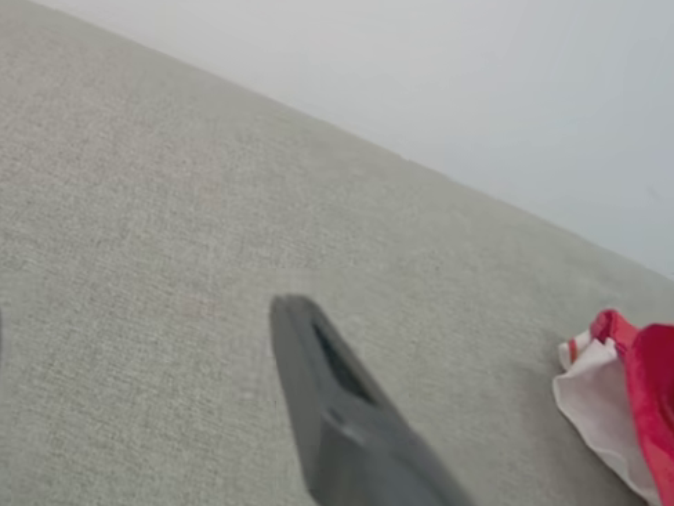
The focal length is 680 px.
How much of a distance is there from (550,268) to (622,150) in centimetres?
38.1

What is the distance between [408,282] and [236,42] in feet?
1.266

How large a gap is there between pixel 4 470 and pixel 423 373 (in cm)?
17.7

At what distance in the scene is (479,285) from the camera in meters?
0.376

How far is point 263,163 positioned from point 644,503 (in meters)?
0.227

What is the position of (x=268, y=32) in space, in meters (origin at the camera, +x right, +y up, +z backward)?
(-0.061, 0.210, -0.642)

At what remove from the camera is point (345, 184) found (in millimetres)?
400

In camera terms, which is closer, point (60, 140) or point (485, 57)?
point (60, 140)

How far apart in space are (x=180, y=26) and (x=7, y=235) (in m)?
0.435

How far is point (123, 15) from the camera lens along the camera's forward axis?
2.010ft

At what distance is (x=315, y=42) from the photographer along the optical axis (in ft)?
2.138

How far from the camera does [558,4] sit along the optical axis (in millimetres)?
653

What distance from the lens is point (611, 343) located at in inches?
13.16

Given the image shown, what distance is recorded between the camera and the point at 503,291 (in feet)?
1.253

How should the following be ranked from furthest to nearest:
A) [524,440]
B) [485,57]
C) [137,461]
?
[485,57] > [524,440] > [137,461]

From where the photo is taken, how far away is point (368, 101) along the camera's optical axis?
2.283ft

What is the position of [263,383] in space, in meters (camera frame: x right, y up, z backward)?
(-0.027, -0.049, -0.261)

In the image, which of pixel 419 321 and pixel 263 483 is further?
pixel 419 321

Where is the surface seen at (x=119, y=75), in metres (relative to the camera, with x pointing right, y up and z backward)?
(-0.128, 0.109, -0.391)

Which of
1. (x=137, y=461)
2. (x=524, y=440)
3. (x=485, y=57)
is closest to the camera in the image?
(x=137, y=461)

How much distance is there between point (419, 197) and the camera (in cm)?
42.5

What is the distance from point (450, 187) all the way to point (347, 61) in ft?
0.854

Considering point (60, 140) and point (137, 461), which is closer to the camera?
point (137, 461)
